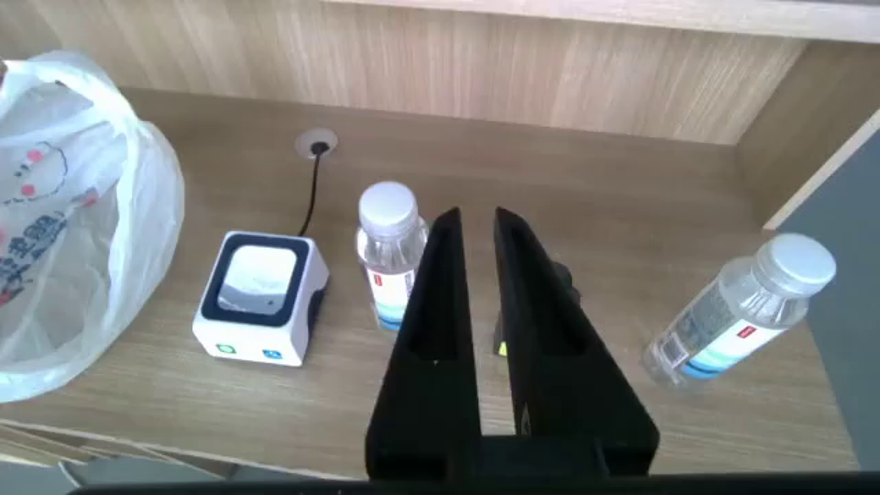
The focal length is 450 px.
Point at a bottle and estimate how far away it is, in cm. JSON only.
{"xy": [752, 303], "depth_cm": 29.7}
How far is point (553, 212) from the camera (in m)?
0.549
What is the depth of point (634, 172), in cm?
59.2
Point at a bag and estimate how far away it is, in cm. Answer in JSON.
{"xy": [90, 169], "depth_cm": 55.8}
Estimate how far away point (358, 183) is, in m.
0.576
